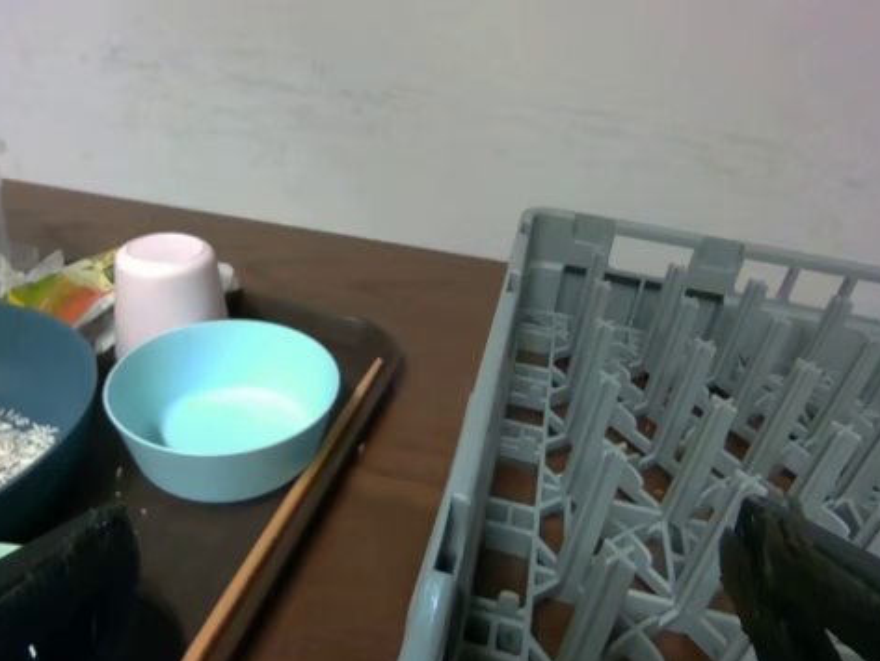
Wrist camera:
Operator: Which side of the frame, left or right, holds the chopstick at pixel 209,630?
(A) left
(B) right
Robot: (A) left
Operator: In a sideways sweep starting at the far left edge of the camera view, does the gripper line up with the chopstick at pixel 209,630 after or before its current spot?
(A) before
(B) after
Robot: (A) before
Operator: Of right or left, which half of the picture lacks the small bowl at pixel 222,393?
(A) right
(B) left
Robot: (A) right
